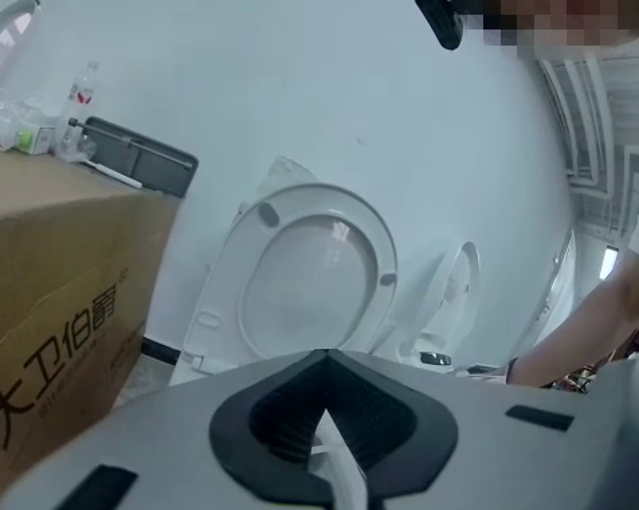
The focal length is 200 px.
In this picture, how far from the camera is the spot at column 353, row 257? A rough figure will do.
38 centimeters
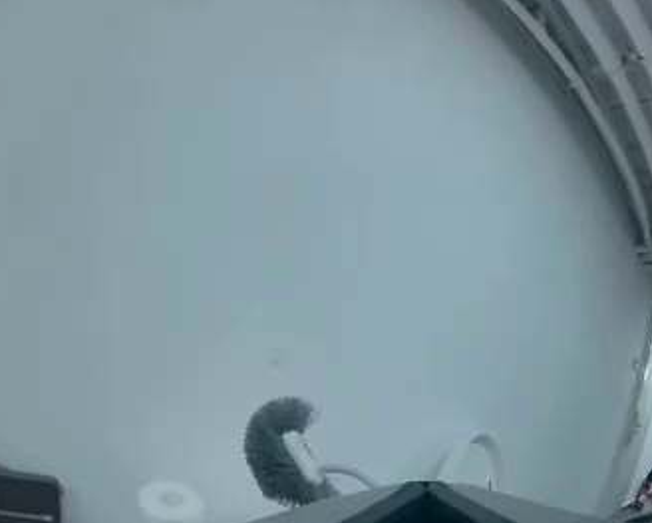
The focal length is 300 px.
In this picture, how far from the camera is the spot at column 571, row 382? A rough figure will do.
106 centimeters
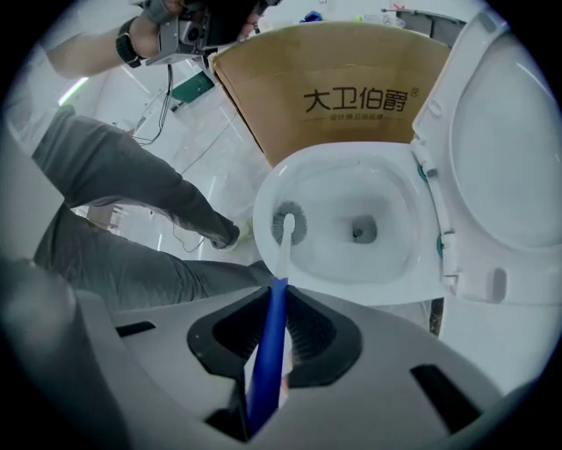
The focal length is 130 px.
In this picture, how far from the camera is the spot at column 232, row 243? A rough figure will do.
71 centimeters
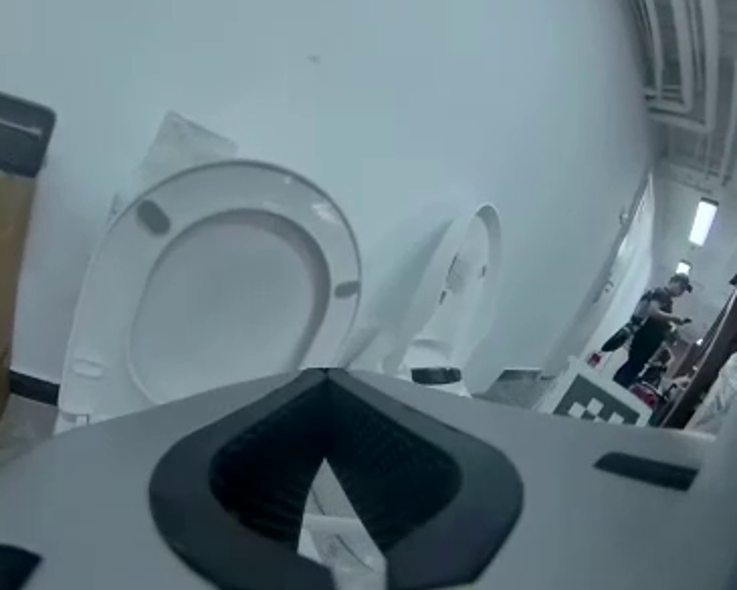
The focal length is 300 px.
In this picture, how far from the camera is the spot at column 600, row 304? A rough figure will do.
285 centimeters
